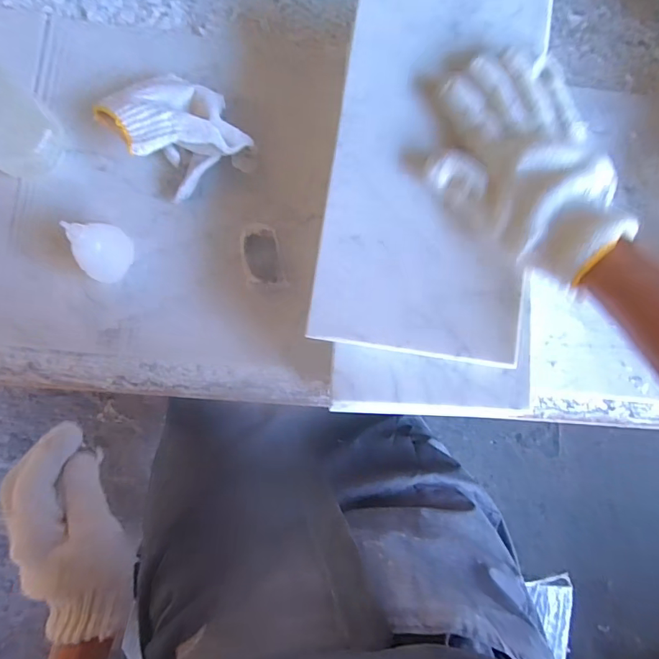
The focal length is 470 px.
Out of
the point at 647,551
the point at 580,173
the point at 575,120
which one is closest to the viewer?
the point at 580,173

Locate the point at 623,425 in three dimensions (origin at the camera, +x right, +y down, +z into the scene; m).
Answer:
(0.281, 0.092, 0.439)

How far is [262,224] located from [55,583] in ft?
1.020

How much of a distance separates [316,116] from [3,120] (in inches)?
9.94

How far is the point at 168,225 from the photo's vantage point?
0.419m

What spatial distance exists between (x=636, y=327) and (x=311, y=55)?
1.238ft

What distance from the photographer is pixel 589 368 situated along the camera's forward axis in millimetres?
429

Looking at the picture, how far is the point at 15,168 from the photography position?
0.407 m

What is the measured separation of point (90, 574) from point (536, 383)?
15.35 inches

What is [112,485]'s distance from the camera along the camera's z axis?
1.191m

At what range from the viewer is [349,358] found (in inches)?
13.74

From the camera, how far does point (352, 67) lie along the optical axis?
0.356 m

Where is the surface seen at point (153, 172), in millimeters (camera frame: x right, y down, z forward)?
(-159, -142, 432)

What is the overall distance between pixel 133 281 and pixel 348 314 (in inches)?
7.96

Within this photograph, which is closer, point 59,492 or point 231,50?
point 59,492

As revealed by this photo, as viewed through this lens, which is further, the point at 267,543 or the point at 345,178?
the point at 267,543

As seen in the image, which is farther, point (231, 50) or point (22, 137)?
point (231, 50)

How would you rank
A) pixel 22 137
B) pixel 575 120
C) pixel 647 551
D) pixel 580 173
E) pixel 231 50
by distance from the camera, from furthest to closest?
pixel 647 551, pixel 231 50, pixel 22 137, pixel 575 120, pixel 580 173

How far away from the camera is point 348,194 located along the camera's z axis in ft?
1.117

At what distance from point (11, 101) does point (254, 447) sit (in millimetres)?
363

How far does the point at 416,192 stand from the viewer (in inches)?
13.36

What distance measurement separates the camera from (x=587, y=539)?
1.255 m

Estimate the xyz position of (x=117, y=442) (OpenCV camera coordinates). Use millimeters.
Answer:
(-536, 288, 1194)
